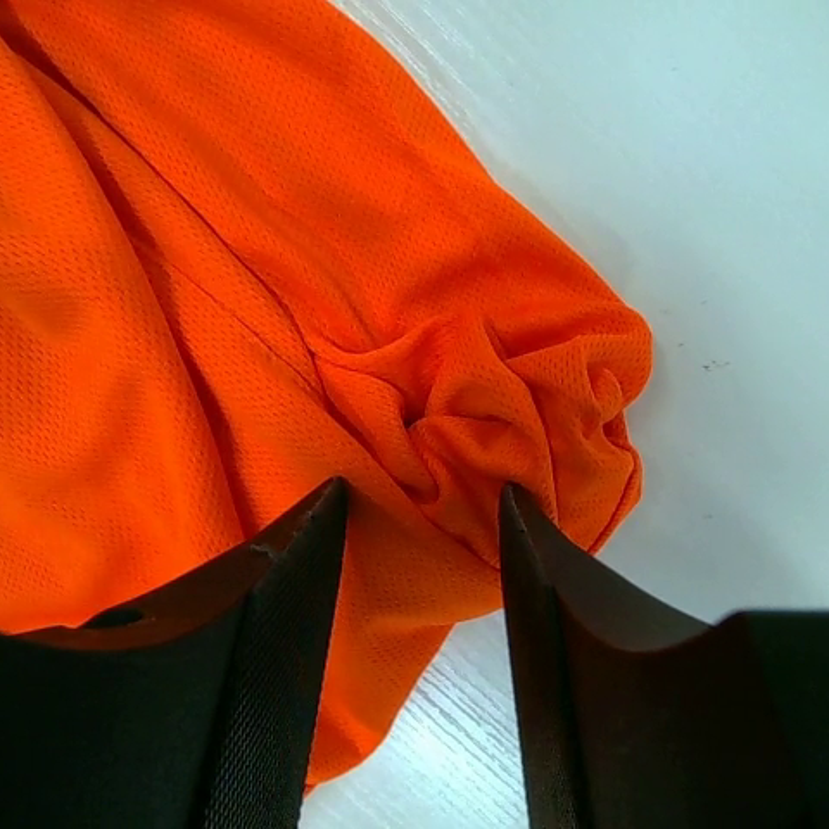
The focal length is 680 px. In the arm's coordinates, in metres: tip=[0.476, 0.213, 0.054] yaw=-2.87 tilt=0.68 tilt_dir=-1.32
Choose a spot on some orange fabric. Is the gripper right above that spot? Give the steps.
Orange fabric: pixel (465, 417)
Where the gripper would land: (422, 479)
Gap right in the image ≈ 0.010 m
Gap up in the image ≈ 0.015 m
Image right, in the arm's axes = (cos(yaw), sin(yaw)) = (cos(-2.87), sin(-2.87)) = (-0.963, -0.268)
Image up, in the arm's axes = (-sin(yaw), cos(yaw)) = (0.268, -0.963)
Move = gap right × image right + gap up × image up = 0.010 × (-0.963, -0.268) + 0.015 × (0.268, -0.963) = (-0.006, -0.017) m
Target = tip + move = (0.476, 0.213) + (-0.006, -0.017) = (0.470, 0.196) m
Distance to move = √((-0.006)² + (-0.017)²) = 0.018 m
Lined up (within 0.02 m)? 0.018 < 0.02, so yes
